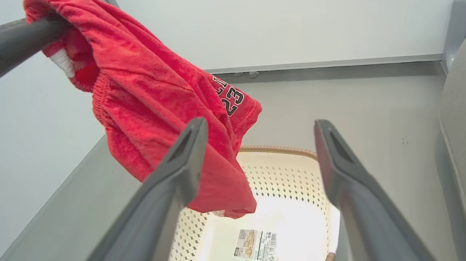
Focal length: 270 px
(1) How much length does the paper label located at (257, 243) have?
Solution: 7.7 cm or so.
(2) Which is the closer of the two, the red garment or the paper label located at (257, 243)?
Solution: The red garment is in front.
